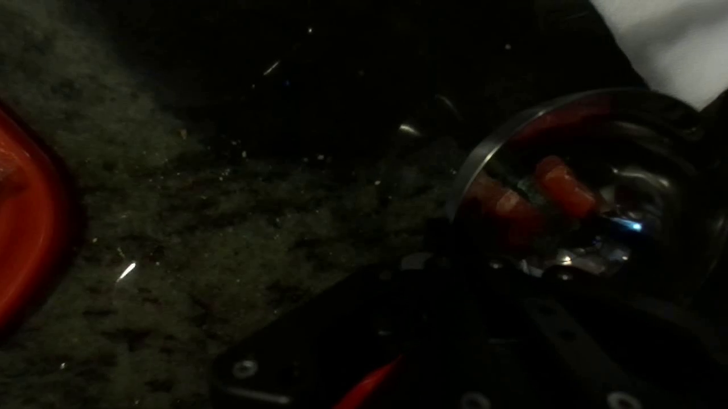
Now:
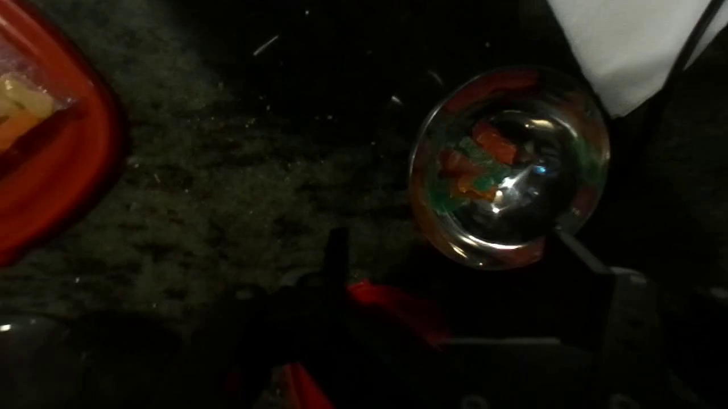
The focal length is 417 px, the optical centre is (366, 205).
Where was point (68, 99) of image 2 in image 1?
[1, 170]
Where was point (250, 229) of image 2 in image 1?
[240, 301]
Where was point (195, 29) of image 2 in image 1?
[145, 70]
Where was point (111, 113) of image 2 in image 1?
[54, 182]
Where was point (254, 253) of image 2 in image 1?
[248, 328]
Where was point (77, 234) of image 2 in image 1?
[35, 327]
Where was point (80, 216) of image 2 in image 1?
[35, 306]
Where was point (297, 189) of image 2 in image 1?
[291, 247]
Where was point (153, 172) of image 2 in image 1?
[116, 246]
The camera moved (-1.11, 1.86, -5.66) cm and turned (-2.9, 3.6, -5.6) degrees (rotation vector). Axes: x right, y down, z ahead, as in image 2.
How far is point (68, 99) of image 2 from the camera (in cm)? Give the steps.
Match in image 1: (1, 170)
Lens distortion: small
Corrected for the turn = (1, 170) rotated by (2.9, -3.6, 5.6) degrees = (-45, 107)
Shift in x = -45 − 68 = -113 px
Pixels from centre = -45 − 366 = -411 px
Depth = (focal length × move right − pixels from centre × move ahead) / shift = (417 × (-1.11) − (-411) × (-5.66)) / (-113) = (-462.87 − 2326.26) / (-113) = -2789.13 / (-113) = 24.7 cm
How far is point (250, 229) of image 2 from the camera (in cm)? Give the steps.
Match in image 1: (240, 301)
Lens distortion: small
Corrected for the turn = (240, 301) rotated by (2.9, -3.6, 5.6) degrees = (204, 267)
Shift in x = 204 − 250 = -46 px
Pixels from centre = 204 − 366 = -162 px
Depth = (focal length × move right − pixels from centre × move ahead) / shift = (417 × (-1.11) − (-162) × (-5.66)) / (-46) = (-462.87 − 916.92) / (-46) = -1379.79 / (-46) = 30.0 cm
